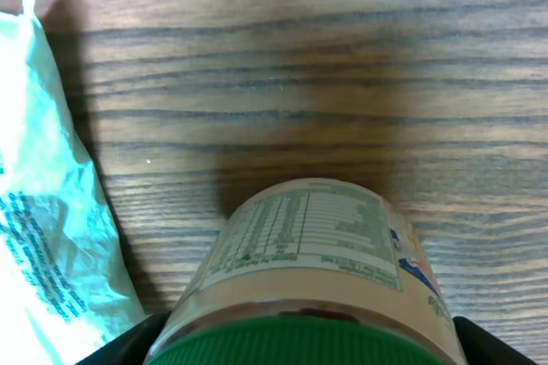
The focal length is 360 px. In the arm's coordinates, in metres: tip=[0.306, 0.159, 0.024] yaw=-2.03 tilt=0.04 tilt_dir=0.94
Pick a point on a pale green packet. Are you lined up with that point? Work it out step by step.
Pale green packet: pixel (47, 301)
Spot straight below the gripper: (315, 265)
Gap right in the picture ≈ -0.072 m
Gap up in the picture ≈ 0.004 m
Picture right, in the arm's axes = (cos(yaw), sin(yaw)) = (cos(-2.03), sin(-2.03)) = (-0.443, -0.896)
Picture up, in the arm's axes = (-sin(yaw), cos(yaw)) = (0.896, -0.443)
Move = gap right * picture right + gap up * picture up = -0.072 * (-0.443, -0.896) + 0.004 * (0.896, -0.443) = (0.035, 0.063) m
Goal = tip + move = (0.306, 0.159) + (0.035, 0.063) = (0.341, 0.222) m
Distance to move = sqrt(0.035^2 + 0.063^2) = 0.072 m
Lined up (within 0.02 m)? 0.072 >= 0.02, so no
